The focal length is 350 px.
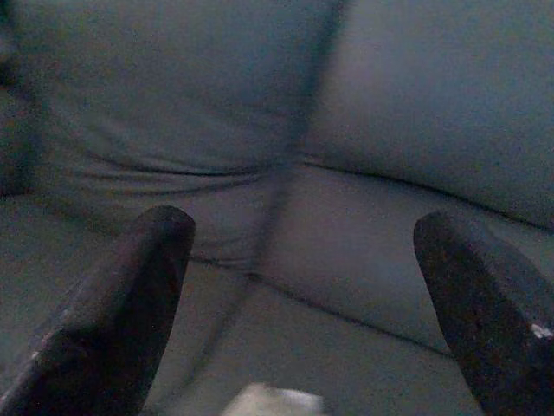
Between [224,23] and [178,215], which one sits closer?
[178,215]

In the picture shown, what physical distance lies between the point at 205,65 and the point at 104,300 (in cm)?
49.2

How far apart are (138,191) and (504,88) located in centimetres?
56.5

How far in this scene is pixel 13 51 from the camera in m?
0.56

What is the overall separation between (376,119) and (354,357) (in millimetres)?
363

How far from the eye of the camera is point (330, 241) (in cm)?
59.5

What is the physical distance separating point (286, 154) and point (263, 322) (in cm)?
27.9

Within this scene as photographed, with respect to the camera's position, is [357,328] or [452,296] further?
[357,328]

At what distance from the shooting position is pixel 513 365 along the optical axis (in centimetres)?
6.0

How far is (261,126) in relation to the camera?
555 mm

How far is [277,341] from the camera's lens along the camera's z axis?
1.769 ft

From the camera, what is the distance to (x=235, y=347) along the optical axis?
51.1cm

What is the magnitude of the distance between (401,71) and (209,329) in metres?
0.47

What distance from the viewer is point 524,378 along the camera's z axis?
2.31 inches

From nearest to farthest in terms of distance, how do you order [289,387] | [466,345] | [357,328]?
[466,345] → [289,387] → [357,328]

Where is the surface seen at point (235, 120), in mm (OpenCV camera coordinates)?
(-68, -135, 541)

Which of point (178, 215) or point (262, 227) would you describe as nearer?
point (178, 215)

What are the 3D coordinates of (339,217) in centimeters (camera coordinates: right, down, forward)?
(10.1, 1.5, 59.1)

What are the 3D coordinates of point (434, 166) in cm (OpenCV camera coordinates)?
(23.1, -6.2, 52.4)

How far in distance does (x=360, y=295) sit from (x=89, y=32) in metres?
0.58

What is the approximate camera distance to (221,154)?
1.860ft

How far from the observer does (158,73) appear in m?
0.51

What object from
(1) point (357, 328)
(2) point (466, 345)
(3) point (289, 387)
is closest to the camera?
(2) point (466, 345)
